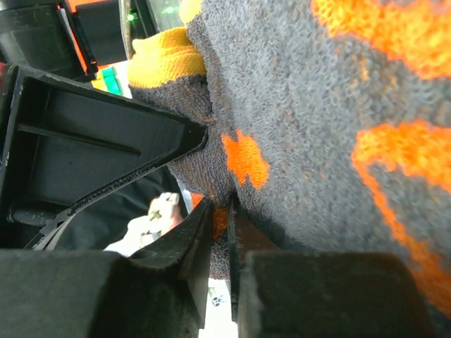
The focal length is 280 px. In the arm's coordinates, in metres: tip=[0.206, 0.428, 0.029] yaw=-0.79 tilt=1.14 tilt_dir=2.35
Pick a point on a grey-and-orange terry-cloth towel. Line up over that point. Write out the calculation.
Grey-and-orange terry-cloth towel: at (321, 96)
Spot straight below the gripper: (221, 201)
Offset right in the picture ≈ 0.037 m
Offset up in the picture ≈ 0.089 m
Picture right, in the arm's axes = (cos(yaw), sin(yaw)) = (cos(-0.79), sin(-0.79)) = (0.704, -0.710)
Picture up, in the arm's axes = (-sin(yaw), cos(yaw)) = (0.710, 0.704)
Move = offset right × picture right + offset up × picture up = 0.037 × (0.704, -0.710) + 0.089 × (0.710, 0.704) = (0.089, 0.036) m
Target = tip + move = (0.206, 0.428) + (0.089, 0.036) = (0.295, 0.464) m
Distance to move = √(0.089² + 0.036²) = 0.096 m
Lined up before moving (within 0.02 m)? 0.096 ≥ 0.02, so no
